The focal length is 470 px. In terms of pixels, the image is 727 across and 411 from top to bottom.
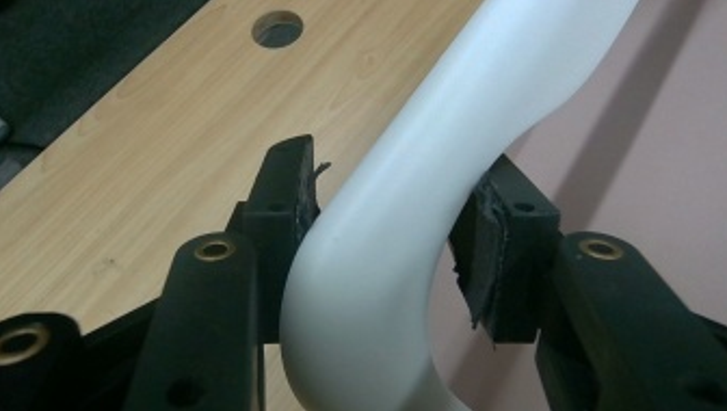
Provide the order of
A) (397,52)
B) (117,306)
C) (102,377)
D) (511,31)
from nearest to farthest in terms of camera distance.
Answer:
(102,377) → (511,31) → (117,306) → (397,52)

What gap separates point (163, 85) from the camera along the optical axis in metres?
0.417

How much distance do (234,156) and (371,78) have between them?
0.444ft

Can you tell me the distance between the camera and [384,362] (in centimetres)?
8.8

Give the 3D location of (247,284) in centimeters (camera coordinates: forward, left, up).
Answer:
(6.9, 1.7, -1.2)

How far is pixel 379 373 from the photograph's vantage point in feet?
0.290

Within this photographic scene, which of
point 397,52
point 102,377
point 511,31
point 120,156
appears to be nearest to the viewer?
point 102,377

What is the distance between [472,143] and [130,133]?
378 millimetres

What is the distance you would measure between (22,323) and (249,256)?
0.103 ft

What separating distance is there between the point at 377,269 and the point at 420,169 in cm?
2.1

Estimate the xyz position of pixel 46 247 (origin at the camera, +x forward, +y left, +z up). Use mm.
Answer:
(352, 243, -32)

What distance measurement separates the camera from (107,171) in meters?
0.380

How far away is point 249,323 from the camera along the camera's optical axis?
6.2cm

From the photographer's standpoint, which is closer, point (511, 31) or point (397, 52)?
point (511, 31)

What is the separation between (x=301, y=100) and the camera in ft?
1.318

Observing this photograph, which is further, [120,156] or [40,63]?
[40,63]

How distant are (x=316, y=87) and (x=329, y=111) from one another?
0.096 feet

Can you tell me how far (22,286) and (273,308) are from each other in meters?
0.348

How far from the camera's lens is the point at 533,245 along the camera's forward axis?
8.2 centimetres

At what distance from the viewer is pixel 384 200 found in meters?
0.088

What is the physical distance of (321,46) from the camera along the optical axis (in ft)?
1.401

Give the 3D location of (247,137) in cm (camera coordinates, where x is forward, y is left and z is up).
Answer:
(38.8, 9.7, 5.7)

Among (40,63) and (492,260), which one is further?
(40,63)
